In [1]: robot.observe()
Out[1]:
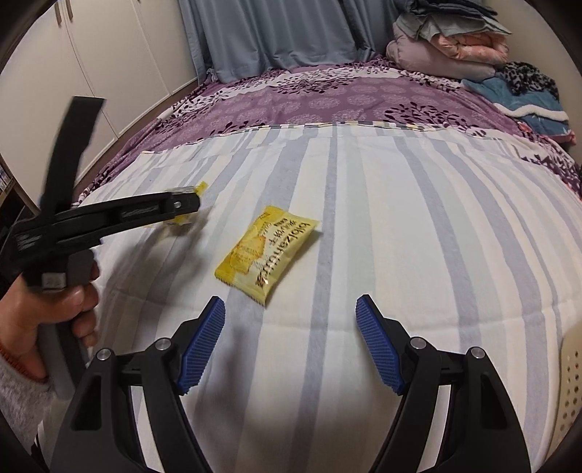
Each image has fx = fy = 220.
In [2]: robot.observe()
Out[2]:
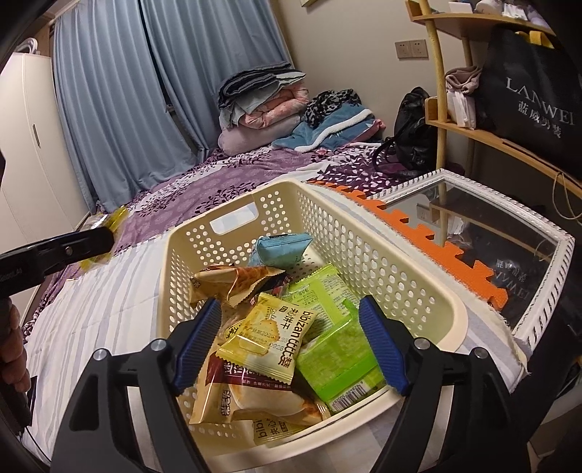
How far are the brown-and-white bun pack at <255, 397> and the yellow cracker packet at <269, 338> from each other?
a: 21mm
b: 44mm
b
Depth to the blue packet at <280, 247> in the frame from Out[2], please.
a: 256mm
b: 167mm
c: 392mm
a
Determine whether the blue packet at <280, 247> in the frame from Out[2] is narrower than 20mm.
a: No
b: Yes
a
